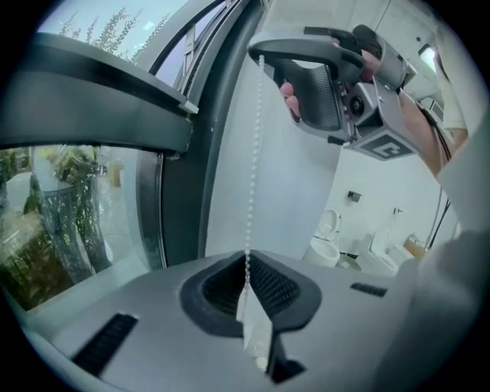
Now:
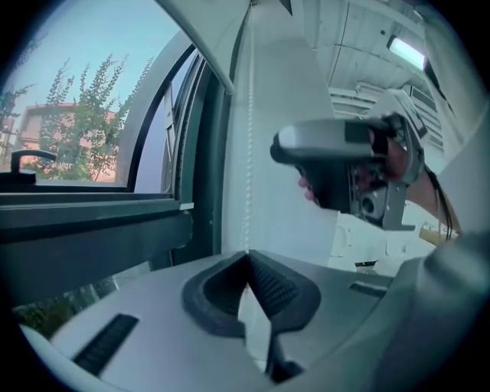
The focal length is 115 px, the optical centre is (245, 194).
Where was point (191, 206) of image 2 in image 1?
[195, 110]
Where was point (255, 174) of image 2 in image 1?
[264, 95]
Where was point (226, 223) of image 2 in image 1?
[226, 139]
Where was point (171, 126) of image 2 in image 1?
[191, 52]
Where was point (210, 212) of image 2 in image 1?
[213, 120]
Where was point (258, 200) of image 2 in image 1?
[263, 118]
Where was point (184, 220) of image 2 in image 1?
[185, 124]
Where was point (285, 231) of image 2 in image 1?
[287, 151]
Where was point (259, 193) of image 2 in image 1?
[266, 111]
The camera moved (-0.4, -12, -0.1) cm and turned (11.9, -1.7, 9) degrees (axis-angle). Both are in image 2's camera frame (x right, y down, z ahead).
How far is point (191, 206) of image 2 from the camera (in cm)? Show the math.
Same point in image 1: (195, 110)
Lens distortion: too large to triangulate
Depth ≈ 20.3 cm
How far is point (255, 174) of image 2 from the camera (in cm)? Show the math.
Same point in image 1: (264, 95)
Lens distortion: too large to triangulate
Depth ≈ 22.5 cm
